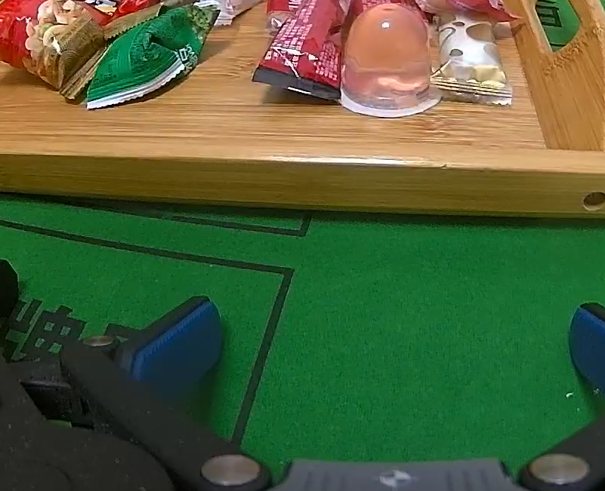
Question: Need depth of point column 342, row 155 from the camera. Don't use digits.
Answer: seventeen centimetres

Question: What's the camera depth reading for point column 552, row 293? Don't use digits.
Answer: sixteen centimetres

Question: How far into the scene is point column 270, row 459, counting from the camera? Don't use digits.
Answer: fourteen centimetres

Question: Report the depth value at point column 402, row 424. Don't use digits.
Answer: fourteen centimetres

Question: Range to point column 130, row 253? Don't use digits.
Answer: nineteen centimetres

